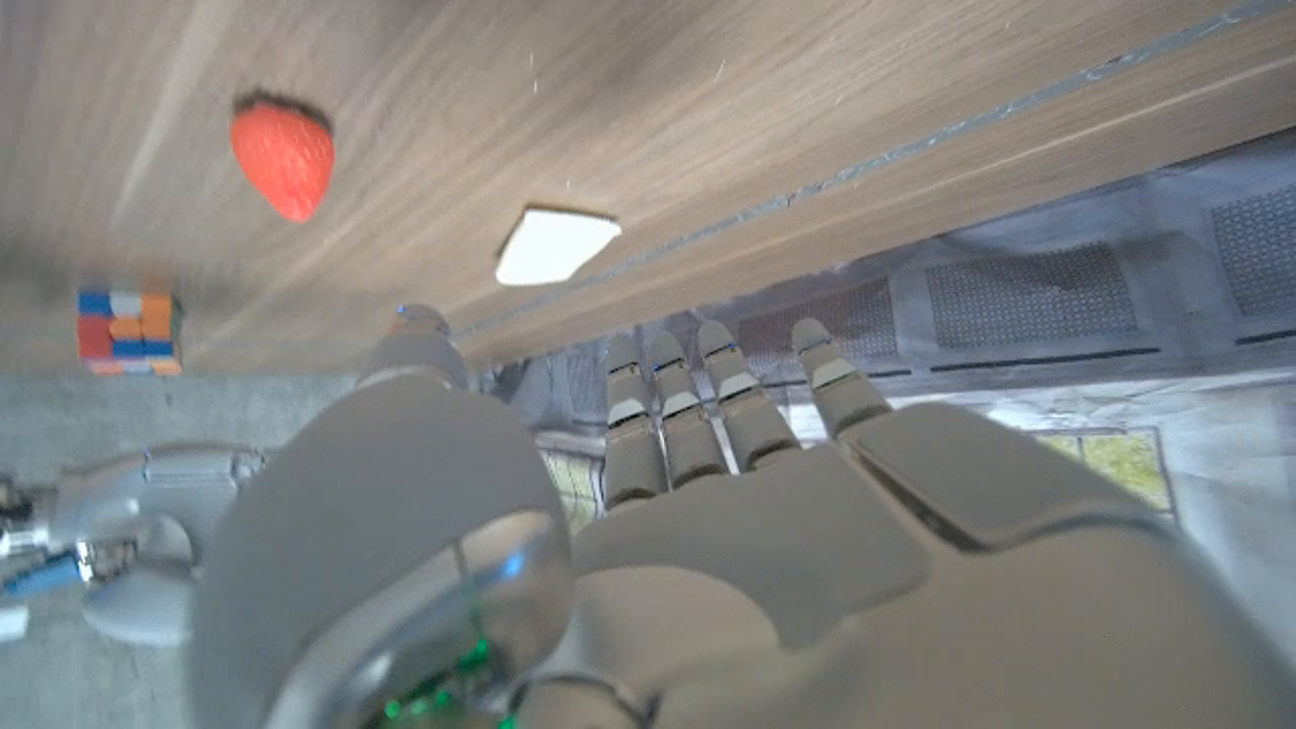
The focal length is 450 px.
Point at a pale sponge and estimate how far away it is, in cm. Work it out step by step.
Position in the image: (557, 244)
Opposite edges: (503, 245), (608, 245)
Size in the image = 608 - 503 = 105 px
Real size: about 9.1 cm
Distance from the camera = focal length * real size / size in the image = 450 * 9.1 / 105 = 39.0 cm
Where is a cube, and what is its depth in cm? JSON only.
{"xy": [126, 329], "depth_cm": 38.5}
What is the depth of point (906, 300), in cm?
54.2
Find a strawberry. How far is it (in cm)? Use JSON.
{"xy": [284, 156], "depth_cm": 20.7}
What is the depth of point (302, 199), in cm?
21.7
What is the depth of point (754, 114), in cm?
27.4
